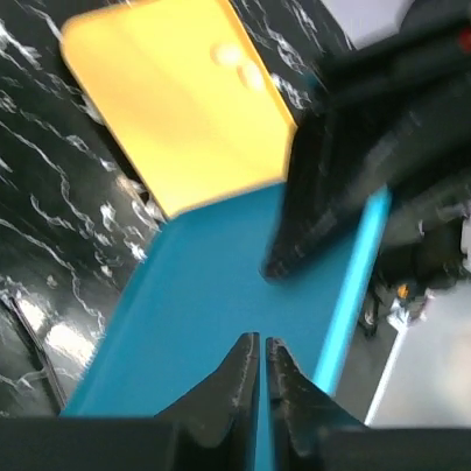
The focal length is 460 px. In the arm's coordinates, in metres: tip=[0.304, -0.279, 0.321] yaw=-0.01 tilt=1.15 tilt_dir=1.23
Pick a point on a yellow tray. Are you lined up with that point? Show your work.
Yellow tray: at (174, 75)
Spot straight below the gripper: (57, 355)
Gap right in the image ≈ 0.088 m
Gap up in the image ≈ 0.299 m
Image right, in the arm's axes = (cos(yaw), sin(yaw)) = (cos(-0.01), sin(-0.01)) = (1.000, -0.010)
Image up, in the arm's axes = (-sin(yaw), cos(yaw)) = (0.010, 1.000)
Move = gap right × image right + gap up × image up = 0.088 × (1.000, -0.010) + 0.299 × (0.010, 1.000) = (0.091, 0.298) m
New position = tip + move = (0.304, -0.279) + (0.091, 0.298) = (0.395, 0.019) m
Length of the move = √(0.091² + 0.298²) = 0.312 m
Lined up (within 0.02 m)? 0.312 ≥ 0.02, so no
